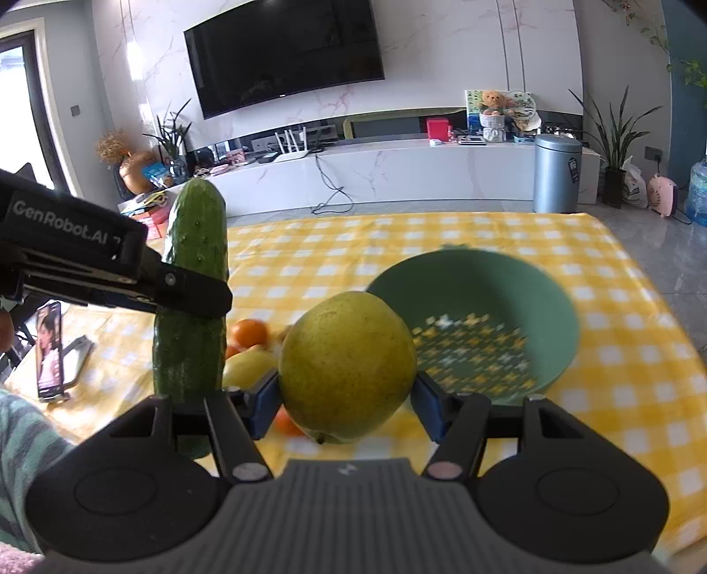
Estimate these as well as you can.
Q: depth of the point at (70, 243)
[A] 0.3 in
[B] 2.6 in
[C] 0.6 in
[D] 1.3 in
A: [B] 2.6 in
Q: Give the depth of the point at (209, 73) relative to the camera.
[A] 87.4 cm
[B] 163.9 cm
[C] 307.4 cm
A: [B] 163.9 cm
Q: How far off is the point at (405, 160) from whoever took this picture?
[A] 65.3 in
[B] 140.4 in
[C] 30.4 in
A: [A] 65.3 in
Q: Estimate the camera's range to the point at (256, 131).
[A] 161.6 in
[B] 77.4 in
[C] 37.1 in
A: [B] 77.4 in
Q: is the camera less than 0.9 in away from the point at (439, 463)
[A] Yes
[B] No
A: [B] No
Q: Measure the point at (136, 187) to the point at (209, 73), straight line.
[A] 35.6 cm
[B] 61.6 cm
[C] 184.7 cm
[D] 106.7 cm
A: [D] 106.7 cm
